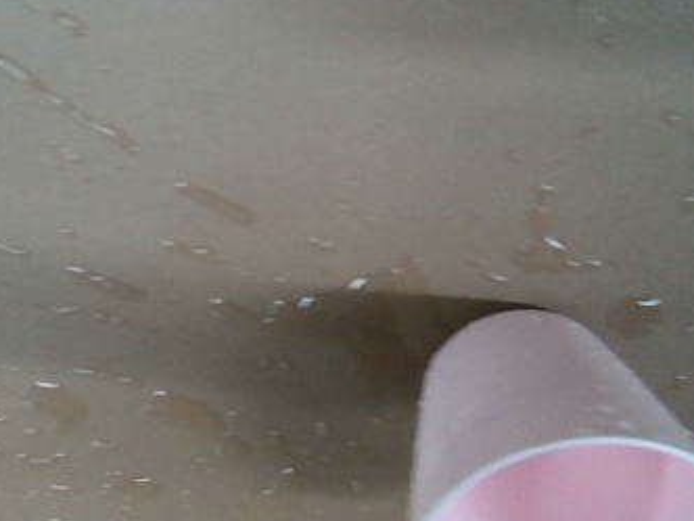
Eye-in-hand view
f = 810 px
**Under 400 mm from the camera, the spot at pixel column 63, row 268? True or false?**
True

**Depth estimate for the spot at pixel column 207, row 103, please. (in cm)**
The spot at pixel column 207, row 103 sits about 22.3 cm away.

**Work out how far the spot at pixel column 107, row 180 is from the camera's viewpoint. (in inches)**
9.1 in.

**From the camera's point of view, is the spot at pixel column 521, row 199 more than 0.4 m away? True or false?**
False

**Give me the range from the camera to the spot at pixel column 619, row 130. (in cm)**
It's 22.5 cm away.

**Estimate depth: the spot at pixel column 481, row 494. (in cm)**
It's about 23.1 cm away.

